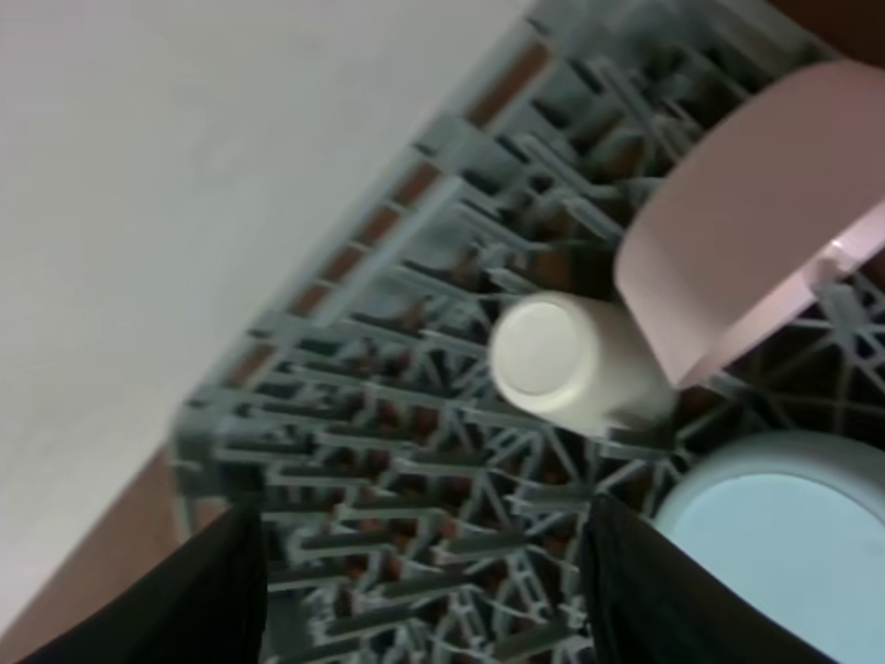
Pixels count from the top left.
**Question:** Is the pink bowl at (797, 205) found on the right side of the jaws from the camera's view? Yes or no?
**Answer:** Yes

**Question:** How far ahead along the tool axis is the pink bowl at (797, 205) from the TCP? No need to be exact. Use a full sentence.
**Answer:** In the gripper's forward direction, the gap from the tips to the pink bowl at (797, 205) measures 8 cm.

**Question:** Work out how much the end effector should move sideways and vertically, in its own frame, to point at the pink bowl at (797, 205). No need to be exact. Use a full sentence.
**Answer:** To line the gripper up with the pink bowl at (797, 205) in its own frame, it should move 10 cm right and 4 cm up.

